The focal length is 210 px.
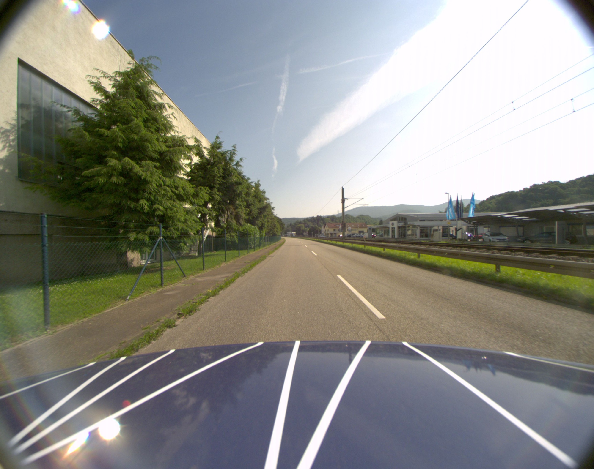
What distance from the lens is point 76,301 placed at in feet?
17.0

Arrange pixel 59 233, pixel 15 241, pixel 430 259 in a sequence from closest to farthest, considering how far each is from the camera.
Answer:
pixel 15 241 < pixel 59 233 < pixel 430 259

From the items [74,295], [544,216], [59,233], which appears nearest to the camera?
[74,295]

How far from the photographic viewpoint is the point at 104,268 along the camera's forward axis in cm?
898

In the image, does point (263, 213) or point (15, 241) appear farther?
point (263, 213)

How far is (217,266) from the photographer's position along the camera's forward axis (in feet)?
34.2

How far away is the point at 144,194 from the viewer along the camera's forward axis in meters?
7.32

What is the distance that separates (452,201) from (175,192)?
41400 mm

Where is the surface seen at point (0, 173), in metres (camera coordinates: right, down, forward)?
(-8.94, -1.90, 6.26)

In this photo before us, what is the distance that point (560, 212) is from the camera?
21330 millimetres

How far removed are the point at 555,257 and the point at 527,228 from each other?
2675 centimetres

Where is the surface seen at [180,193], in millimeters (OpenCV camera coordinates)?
(-4969, -1841, 8805)

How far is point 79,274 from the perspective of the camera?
846 centimetres

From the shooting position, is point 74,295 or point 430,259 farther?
point 430,259

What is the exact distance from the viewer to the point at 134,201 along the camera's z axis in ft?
23.6

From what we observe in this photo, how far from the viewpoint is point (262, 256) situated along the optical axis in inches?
631

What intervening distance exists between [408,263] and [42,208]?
14.5 m

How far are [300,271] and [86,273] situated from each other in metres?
8.81

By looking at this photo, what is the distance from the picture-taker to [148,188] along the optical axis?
7526mm

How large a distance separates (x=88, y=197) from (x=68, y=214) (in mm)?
2156

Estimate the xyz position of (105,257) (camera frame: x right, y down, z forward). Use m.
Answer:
(-9.00, 0.98, 9.77)

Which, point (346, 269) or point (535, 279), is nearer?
point (535, 279)

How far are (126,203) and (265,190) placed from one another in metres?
31.2
